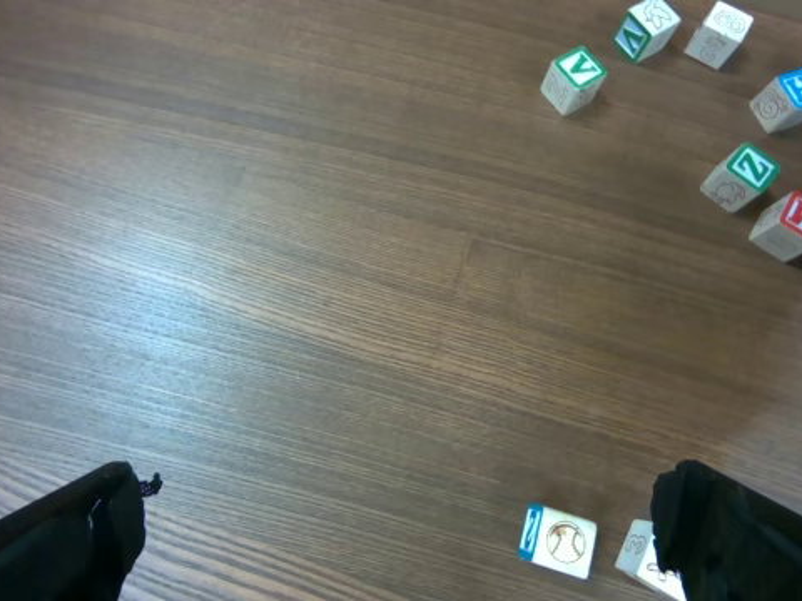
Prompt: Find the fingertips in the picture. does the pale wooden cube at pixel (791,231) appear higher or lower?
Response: Higher.

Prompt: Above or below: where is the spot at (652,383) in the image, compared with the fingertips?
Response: Above.

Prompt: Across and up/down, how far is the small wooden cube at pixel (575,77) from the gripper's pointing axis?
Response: Right 4.7 in, then up 1.8 in.

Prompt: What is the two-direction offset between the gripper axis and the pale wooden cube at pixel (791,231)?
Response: Right 10.0 in, then down 1.7 in.

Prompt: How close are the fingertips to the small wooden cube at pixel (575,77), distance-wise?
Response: 14.4 in.

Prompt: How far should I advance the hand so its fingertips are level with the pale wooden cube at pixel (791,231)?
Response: 10.6 in.

